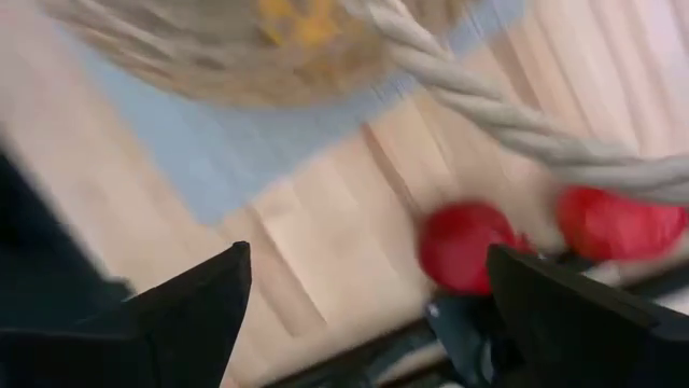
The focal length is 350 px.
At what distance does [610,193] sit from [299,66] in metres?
0.272

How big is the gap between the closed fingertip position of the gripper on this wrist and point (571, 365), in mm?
55

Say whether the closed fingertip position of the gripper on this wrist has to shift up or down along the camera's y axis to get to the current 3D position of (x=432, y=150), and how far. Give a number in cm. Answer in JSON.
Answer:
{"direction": "up", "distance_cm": 6.0}

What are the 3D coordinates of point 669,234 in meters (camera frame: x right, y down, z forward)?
(0.241, 0.029, 0.256)

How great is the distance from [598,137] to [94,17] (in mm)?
468

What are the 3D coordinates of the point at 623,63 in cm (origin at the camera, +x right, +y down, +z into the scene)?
(23.6, -11.1, 29.0)

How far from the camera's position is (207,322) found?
0.077 m

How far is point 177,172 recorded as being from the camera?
349mm

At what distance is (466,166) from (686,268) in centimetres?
21.6

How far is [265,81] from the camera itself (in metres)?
0.320

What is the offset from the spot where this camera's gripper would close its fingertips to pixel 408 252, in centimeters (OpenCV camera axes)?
(5.5, 3.8, 23.7)

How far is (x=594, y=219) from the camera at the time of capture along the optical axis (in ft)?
0.876

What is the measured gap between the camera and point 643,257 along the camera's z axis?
0.263 m

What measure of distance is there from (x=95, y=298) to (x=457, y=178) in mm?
410

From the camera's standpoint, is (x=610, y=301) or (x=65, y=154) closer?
(x=610, y=301)

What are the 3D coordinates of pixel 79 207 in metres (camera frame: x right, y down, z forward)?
(-0.277, 0.013, 0.366)

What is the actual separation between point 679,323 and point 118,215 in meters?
0.421

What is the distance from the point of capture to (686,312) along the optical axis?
32.0 cm

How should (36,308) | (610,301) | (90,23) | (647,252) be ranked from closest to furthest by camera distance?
(610,301) < (647,252) < (90,23) < (36,308)

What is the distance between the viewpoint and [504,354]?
11.61 inches

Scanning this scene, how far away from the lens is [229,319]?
0.088 metres

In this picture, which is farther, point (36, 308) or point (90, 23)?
point (36, 308)

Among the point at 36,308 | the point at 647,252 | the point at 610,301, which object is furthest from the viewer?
the point at 36,308

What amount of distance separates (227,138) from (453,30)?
22.5 centimetres

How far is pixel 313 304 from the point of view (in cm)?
36.8

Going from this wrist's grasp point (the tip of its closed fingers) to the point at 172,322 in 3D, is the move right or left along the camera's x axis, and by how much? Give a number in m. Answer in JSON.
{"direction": "left", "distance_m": 0.042}

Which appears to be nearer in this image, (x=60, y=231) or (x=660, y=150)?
(x=660, y=150)
